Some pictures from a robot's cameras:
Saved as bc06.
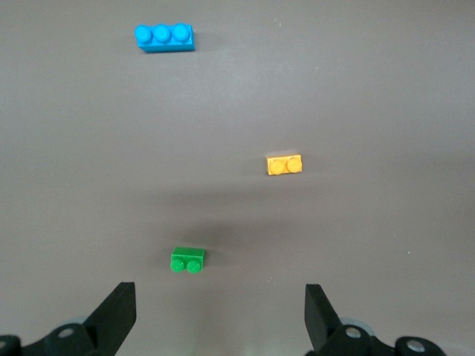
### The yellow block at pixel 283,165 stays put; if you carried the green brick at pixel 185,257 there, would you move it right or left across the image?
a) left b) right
b) right

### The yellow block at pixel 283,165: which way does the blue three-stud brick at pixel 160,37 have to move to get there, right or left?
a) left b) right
b) right

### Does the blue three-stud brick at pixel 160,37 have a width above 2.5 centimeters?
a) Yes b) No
a) Yes

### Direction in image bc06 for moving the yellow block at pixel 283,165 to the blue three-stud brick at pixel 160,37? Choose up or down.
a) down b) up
b) up

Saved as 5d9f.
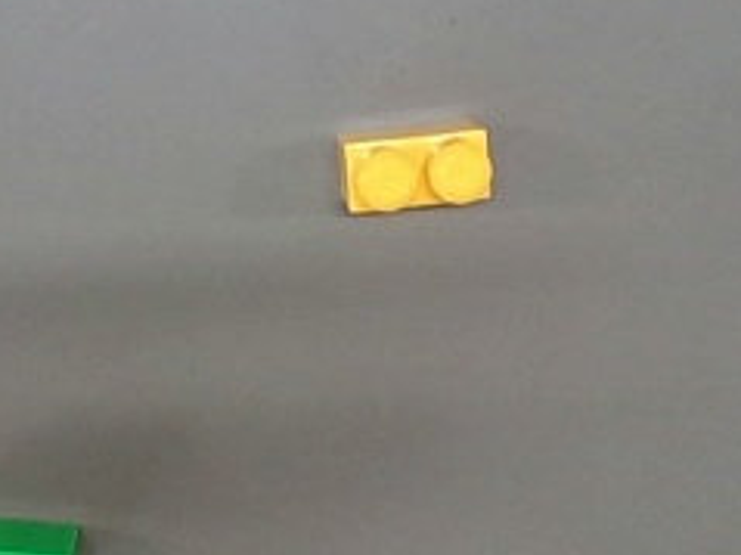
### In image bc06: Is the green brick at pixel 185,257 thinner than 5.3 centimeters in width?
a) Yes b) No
a) Yes

